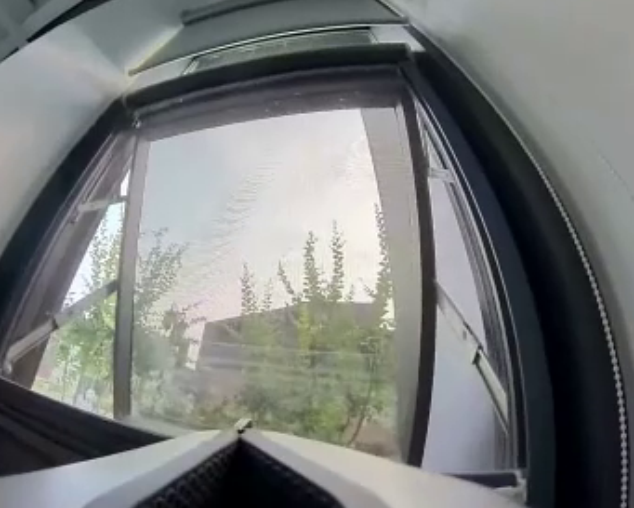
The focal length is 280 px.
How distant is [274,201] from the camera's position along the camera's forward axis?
2.017 ft

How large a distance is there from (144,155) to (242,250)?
397mm

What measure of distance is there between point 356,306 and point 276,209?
26.3 centimetres

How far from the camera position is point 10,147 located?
294mm

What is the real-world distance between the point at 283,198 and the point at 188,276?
0.275m

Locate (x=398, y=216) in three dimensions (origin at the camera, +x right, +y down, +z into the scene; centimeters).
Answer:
(16.7, -7.6, 59.4)

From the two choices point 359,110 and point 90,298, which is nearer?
point 90,298

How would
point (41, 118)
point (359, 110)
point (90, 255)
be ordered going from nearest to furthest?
point (41, 118)
point (90, 255)
point (359, 110)

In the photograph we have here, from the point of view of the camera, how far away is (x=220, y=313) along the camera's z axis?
564mm

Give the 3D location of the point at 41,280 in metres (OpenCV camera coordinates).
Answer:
(-0.472, 0.032, 0.341)

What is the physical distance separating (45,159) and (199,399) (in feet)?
1.977

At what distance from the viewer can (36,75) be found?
1.085ft

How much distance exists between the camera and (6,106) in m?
0.276

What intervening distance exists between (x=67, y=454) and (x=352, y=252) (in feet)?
1.843

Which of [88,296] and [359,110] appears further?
[359,110]

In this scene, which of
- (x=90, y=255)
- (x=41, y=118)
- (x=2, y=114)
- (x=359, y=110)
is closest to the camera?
(x=2, y=114)

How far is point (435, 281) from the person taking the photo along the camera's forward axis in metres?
0.508

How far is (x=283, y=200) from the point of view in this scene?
0.615 meters

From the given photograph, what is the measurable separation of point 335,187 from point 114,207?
1.719ft

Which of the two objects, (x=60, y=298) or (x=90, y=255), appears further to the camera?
(x=90, y=255)

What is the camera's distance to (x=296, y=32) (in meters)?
0.610

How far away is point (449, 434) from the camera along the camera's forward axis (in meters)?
0.431

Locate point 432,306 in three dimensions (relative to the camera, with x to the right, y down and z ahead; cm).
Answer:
(20.6, 8.7, 49.9)
